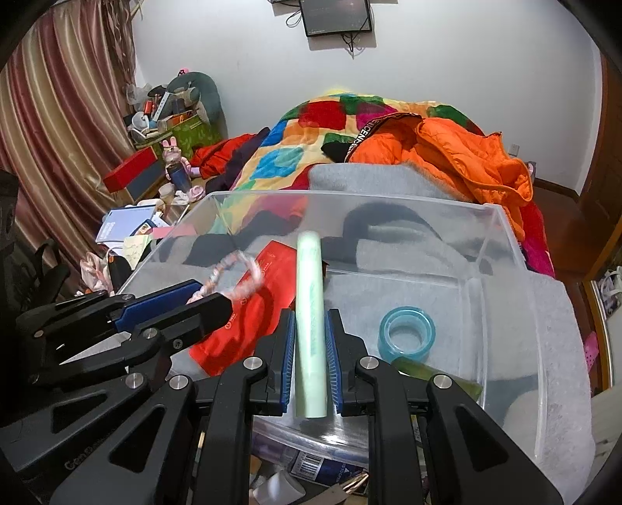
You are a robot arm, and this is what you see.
> Would you say the pale green tube located at (309, 323) is wider than 0.03 meters?
no
> Camera distance of the pale green tube located at (309, 323)? Use meters. Number only.
0.110
> For the blue tape roll located at (406, 328) and the red packet located at (249, 311), which is farther from the camera?
red packet
> Tell me the distance between the pale green tube located at (309, 323) and the red packet located at (249, 311). Use meters. Number only.
0.085
